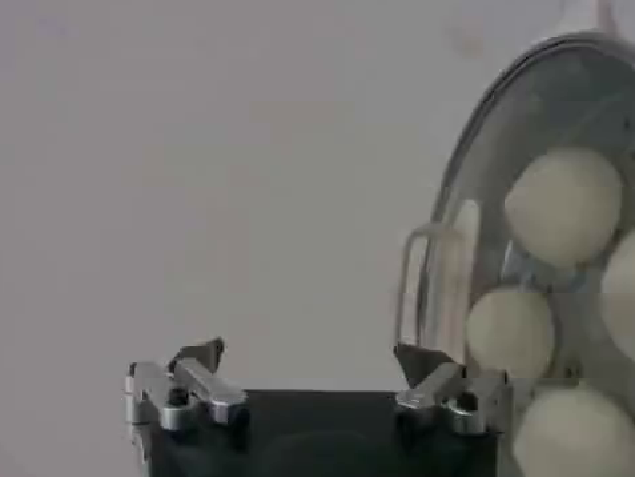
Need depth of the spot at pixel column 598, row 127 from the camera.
About 0.283 m.
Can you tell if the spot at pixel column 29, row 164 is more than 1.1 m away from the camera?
No.
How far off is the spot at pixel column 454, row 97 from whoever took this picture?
About 0.612 m.
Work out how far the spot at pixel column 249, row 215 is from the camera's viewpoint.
About 0.585 m.
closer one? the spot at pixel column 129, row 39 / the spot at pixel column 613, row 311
The spot at pixel column 613, row 311.
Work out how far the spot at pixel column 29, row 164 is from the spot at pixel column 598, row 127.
About 0.628 m.
